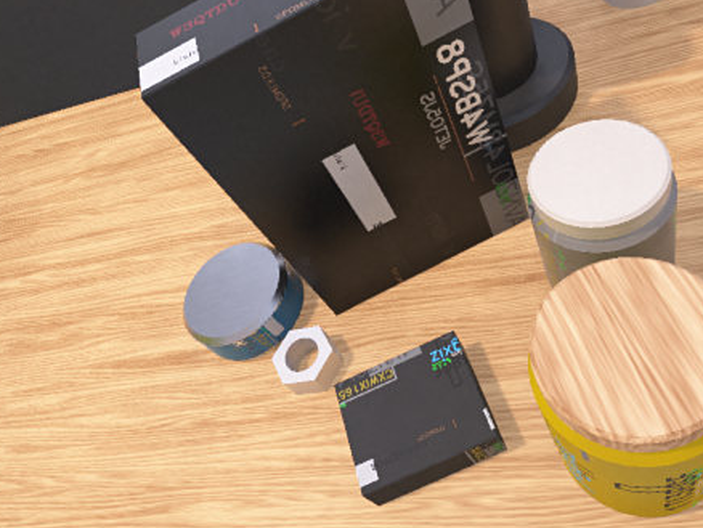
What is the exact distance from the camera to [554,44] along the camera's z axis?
44.9cm

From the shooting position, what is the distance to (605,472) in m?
0.243

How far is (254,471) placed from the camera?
40.1 centimetres

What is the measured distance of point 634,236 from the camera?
0.294 m

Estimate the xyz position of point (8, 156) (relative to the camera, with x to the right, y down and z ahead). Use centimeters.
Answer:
(-40.2, -12.7, 75.2)

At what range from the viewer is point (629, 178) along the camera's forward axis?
0.292 metres

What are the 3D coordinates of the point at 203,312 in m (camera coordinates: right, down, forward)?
(-0.105, 0.034, 0.444)

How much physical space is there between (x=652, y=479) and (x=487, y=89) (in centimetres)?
20.5

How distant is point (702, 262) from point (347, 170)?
219 millimetres

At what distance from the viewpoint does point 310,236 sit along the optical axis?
0.372 metres

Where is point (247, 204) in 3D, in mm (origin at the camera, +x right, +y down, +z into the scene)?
(-56, -33, 340)

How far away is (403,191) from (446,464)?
15.7cm

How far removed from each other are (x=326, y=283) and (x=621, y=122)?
0.674 ft

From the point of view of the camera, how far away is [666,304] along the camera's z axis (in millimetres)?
228

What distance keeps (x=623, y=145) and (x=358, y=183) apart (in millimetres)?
144

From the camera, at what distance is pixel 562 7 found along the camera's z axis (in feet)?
1.702

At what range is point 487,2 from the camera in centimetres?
38.0
